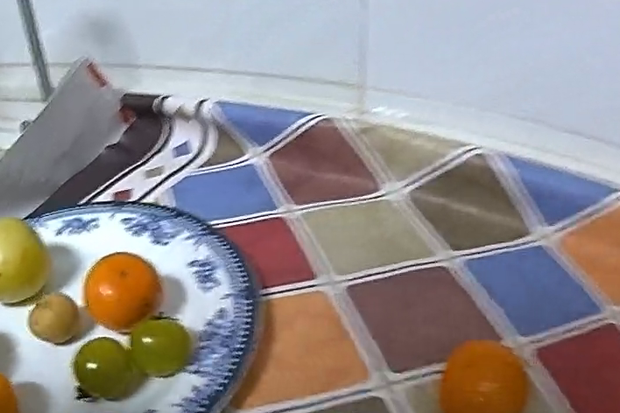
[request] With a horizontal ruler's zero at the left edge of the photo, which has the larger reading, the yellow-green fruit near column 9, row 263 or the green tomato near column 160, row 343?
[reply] the green tomato
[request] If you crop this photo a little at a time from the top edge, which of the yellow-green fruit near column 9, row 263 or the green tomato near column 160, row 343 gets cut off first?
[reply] the yellow-green fruit
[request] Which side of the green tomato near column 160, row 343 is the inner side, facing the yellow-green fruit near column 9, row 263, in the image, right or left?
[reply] left
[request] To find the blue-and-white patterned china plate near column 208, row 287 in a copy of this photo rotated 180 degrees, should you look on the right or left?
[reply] right
